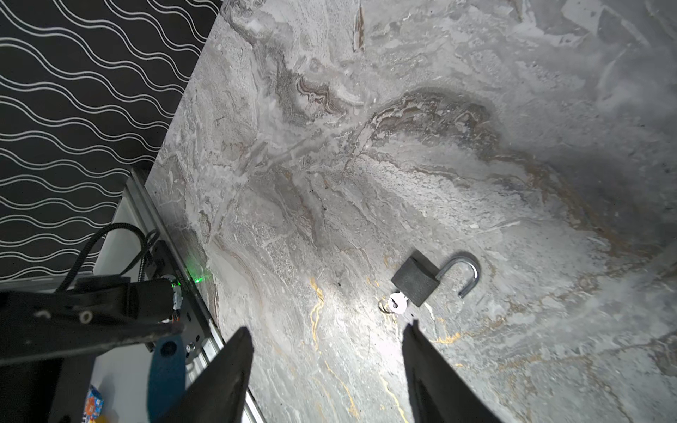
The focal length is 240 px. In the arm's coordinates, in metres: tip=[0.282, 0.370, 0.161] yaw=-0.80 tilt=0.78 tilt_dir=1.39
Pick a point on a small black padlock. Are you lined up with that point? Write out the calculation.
Small black padlock: pixel (416, 282)
Where the gripper would land, going straight down: (400, 285)
Error right in the image: about 0.013 m
Error up in the image: about 0.004 m
Image right, in the arm's axes = (cos(yaw), sin(yaw)) = (cos(-0.80), sin(-0.80)) = (0.697, -0.717)
Image up, in the arm's axes = (-sin(yaw), cos(yaw)) = (0.717, 0.697)
Move = error right * image right + error up * image up = 0.013 * (0.697, -0.717) + 0.004 * (0.717, 0.697) = (0.012, -0.007) m
Target = tip + move = (0.282, 0.370) + (0.012, -0.007) = (0.294, 0.363) m
Length of the move = sqrt(0.012^2 + (-0.007)^2) = 0.014 m
Lined up (within 0.02 m)? 0.014 < 0.02, so yes
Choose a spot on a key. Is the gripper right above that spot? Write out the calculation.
Key: pixel (397, 304)
Where the gripper would land, going straight down: (400, 285)
Error right in the image: about -0.006 m
Error up in the image: about -0.018 m
Image right, in the arm's axes = (cos(yaw), sin(yaw)) = (cos(-0.80), sin(-0.80)) = (0.697, -0.717)
Image up, in the arm's axes = (-sin(yaw), cos(yaw)) = (0.717, 0.697)
Move = error right * image right + error up * image up = -0.006 * (0.697, -0.717) + (-0.018) * (0.717, 0.697) = (-0.017, -0.008) m
Target = tip + move = (0.282, 0.370) + (-0.017, -0.008) = (0.265, 0.362) m
Length of the move = sqrt((-0.017)^2 + (-0.008)^2) = 0.019 m
Lined up (within 0.02 m)? 0.019 < 0.02, so yes
